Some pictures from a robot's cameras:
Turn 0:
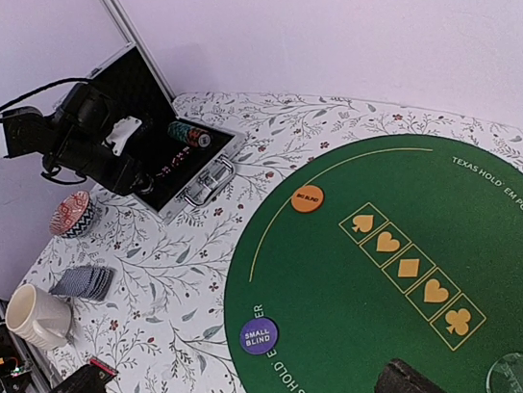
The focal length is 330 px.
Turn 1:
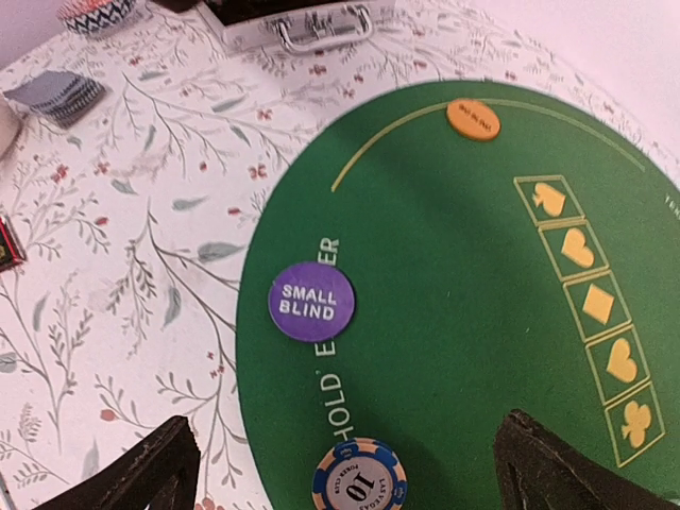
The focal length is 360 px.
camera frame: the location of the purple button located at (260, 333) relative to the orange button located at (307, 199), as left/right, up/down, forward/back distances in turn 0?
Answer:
left 76 millimetres, down 164 millimetres, back 100 millimetres
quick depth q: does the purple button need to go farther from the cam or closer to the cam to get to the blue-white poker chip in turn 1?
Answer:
closer
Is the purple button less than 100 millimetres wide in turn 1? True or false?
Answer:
true
